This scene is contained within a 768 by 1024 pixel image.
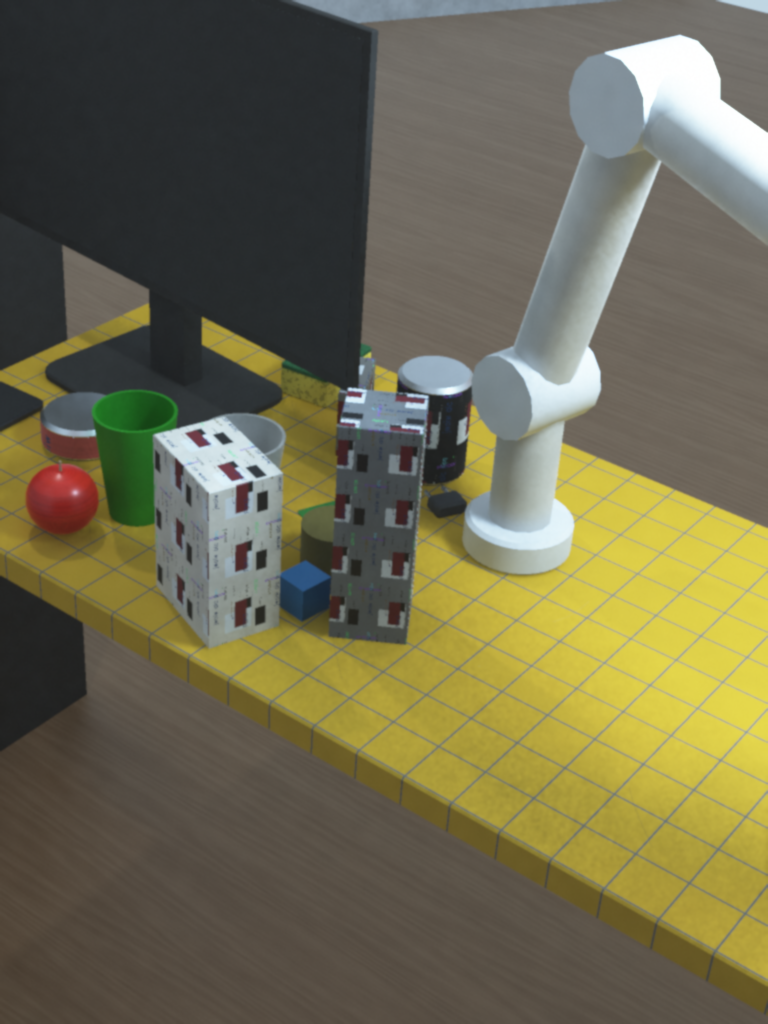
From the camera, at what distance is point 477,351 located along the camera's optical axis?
11.497ft

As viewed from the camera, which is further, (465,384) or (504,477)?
(465,384)

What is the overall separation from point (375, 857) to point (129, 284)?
182.5cm

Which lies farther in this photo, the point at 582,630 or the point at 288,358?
the point at 288,358

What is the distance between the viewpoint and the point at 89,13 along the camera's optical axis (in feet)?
5.229

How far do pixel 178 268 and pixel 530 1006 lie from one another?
1027 mm

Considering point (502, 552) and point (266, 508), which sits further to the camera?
point (502, 552)

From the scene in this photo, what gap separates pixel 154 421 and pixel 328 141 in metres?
0.308

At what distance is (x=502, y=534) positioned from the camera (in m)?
1.491

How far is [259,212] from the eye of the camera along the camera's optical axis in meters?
1.531

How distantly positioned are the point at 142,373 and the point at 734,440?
1.775m

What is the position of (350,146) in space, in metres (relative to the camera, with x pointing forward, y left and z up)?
(1.416, 0.029, 0.316)

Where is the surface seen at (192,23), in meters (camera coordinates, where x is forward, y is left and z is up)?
(1.496, 0.175, 0.446)

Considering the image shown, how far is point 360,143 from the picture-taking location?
1407 mm

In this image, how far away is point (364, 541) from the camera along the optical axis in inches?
53.09

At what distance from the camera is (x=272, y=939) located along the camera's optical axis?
2114 millimetres

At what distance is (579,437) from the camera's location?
3226 mm
